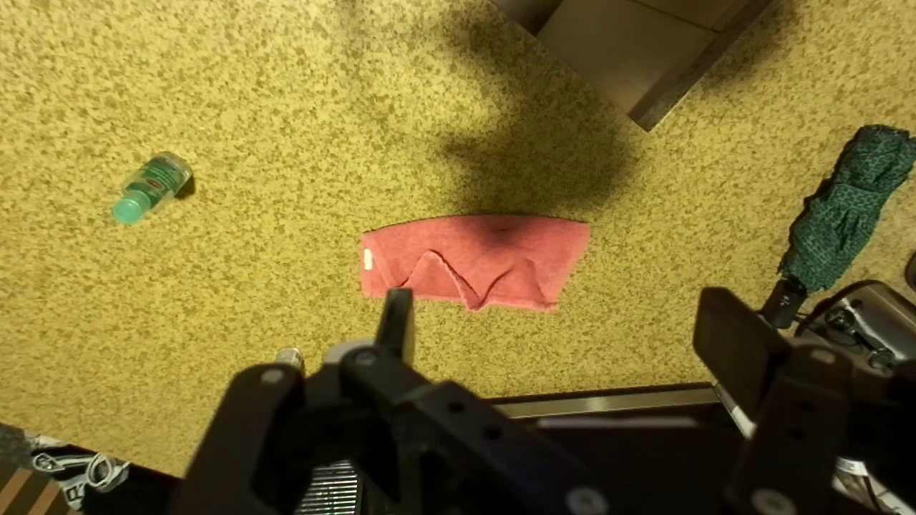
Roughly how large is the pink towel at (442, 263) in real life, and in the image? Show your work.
Physical span ≈ 26.0 cm
Opposite edges: (363, 263), (575, 263)
Span in the image = 575 - 363 = 212 px
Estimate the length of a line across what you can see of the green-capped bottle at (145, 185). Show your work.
Physical span ≈ 4.4 cm
Opposite edges: (135, 173), (163, 205)
Span in the image = √((163 - 135)² + (205 - 173)²) = 43 px
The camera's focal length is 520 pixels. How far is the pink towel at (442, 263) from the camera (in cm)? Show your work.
Distance from the camera = focal length · physical span / span in the image = 520 · 26.0 / 212 = 63.8 cm
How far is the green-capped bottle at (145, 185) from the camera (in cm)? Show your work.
Distance from the camera = focal length · physical span / span in the image = 520 · 4.4 / 43 = 53.2 cm
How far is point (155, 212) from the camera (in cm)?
59.1
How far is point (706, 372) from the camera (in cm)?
79.7
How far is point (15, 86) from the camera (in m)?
0.520
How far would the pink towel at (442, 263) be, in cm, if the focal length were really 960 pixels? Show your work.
Distance from the camera = focal length · physical span / span in the image = 960 · 26.0 / 212 = 117.7 cm
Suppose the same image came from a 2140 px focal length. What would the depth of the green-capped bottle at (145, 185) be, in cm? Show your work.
Distance from the camera = focal length · physical span / span in the image = 2140 · 4.4 / 43 = 219.0 cm
